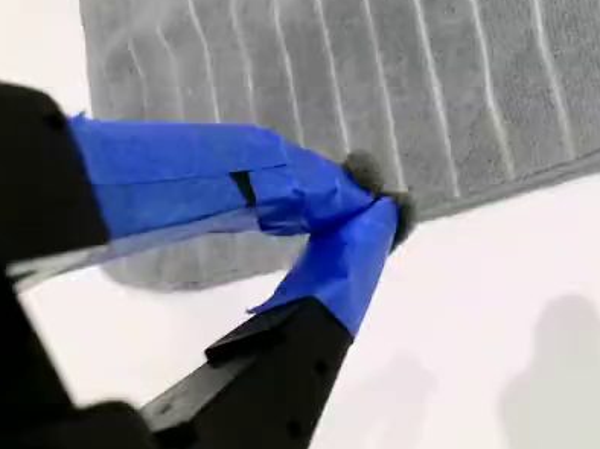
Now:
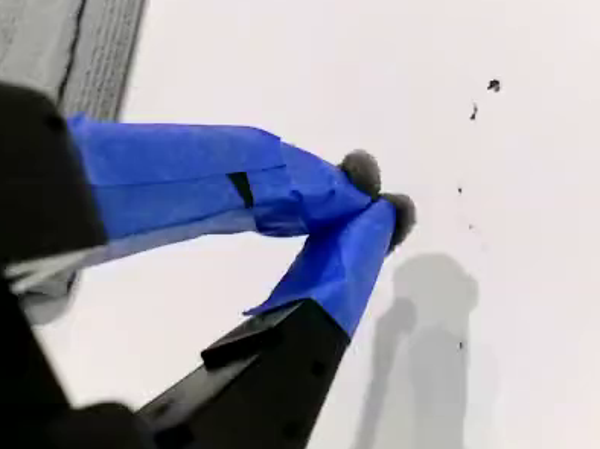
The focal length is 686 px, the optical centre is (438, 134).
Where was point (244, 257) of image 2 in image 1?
[433, 226]
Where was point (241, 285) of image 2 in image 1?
[435, 246]
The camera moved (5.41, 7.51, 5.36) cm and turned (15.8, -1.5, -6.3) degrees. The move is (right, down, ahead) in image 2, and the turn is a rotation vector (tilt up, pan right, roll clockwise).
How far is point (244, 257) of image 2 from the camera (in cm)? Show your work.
Match in image 1: (433, 226)
Lens distortion: small
Corrected for the turn = (433, 226) rotated by (-15.8, 1.5, 6.3) degrees = (429, 431)
Shift in x = 429 − 244 = 185 px
Pixels from centre = 429 − 438 = -9 px
Depth = (focal length × move right − pixels from centre × move ahead) / shift = (686 × 5.41 − (-9) × 5.36) / 185 = (3711.26 − (-48.24)) / 185 = 3759.5 / 185 = 20.3 cm
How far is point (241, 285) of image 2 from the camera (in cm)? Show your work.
Match in image 1: (435, 246)
Lens distortion: small
Corrected for the turn = (435, 246) rotated by (-15.8, 1.5, 6.3) degrees = (429, 454)
Shift in x = 429 − 241 = 188 px
Pixels from centre = 429 − 438 = -9 px
Depth = (focal length × move right − pixels from centre × move ahead) / shift = (686 × 5.41 − (-9) × 5.36) / 188 = (3711.26 − (-48.24)) / 188 = 3759.5 / 188 = 20.0 cm
